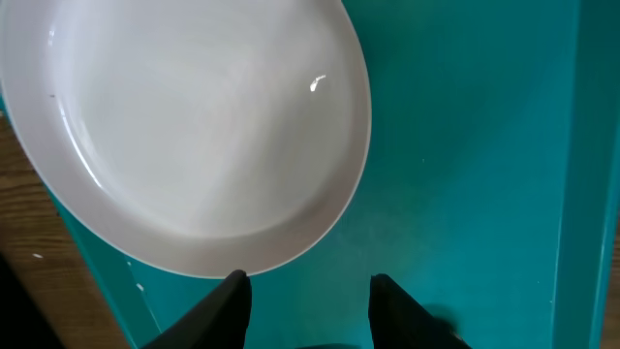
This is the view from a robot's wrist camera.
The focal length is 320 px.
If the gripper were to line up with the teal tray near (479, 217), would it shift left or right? From what I can see, right.
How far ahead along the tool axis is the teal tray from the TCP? That'd be 7.4 cm.
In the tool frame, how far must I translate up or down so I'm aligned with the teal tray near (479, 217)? It's 2.4 cm down in the gripper's frame.
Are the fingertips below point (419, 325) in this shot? No.
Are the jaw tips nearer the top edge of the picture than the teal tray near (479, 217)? No.
